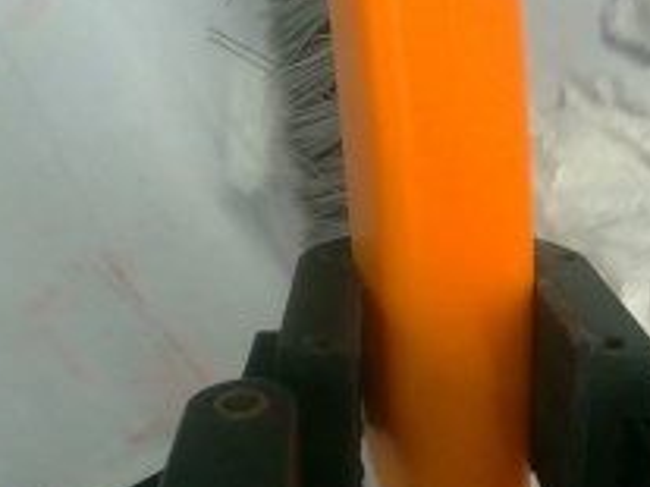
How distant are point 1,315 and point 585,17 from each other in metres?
0.17

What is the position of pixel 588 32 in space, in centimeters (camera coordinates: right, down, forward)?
(6.9, -5.5, 17.3)

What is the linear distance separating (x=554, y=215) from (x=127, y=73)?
0.384 feet

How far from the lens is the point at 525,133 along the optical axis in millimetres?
86

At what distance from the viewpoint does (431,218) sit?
3.32 inches

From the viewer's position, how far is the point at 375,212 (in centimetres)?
8.8

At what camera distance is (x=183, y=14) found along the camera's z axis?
18.8cm

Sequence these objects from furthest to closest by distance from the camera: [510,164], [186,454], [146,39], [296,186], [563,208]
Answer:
[146,39]
[563,208]
[296,186]
[510,164]
[186,454]

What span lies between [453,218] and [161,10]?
0.13 meters

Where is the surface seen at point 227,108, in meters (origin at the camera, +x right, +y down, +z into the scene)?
(-0.025, -0.035, 0.181)

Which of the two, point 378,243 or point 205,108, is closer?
point 378,243

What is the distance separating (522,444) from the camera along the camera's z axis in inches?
3.50

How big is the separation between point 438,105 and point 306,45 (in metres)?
0.05

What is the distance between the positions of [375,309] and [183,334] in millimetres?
90

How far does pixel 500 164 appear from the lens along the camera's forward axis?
8.4cm

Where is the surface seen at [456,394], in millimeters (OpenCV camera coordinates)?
(17, 19, 87)

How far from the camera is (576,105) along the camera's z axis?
0.550 feet

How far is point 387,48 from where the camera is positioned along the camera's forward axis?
82mm

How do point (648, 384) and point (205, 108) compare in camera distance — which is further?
point (205, 108)

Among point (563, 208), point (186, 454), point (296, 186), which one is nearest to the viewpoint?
point (186, 454)

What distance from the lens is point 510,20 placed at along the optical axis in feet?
0.27

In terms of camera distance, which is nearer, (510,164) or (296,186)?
(510,164)

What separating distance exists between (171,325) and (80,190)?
43 millimetres
